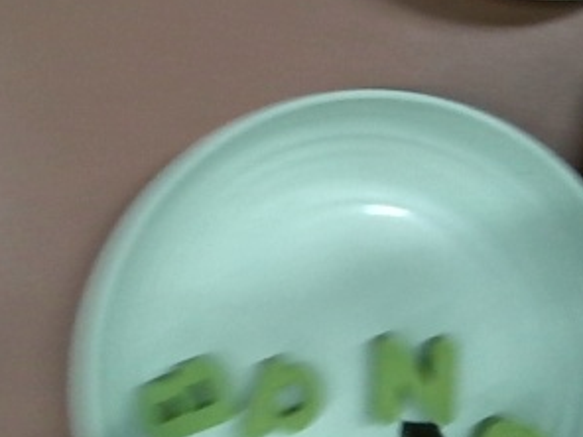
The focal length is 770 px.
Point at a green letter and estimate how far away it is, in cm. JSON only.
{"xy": [404, 376], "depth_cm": 27.6}
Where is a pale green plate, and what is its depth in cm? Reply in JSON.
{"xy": [339, 219], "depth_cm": 28.0}
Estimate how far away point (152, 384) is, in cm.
26.8
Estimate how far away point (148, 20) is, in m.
0.282
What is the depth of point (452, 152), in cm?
27.4
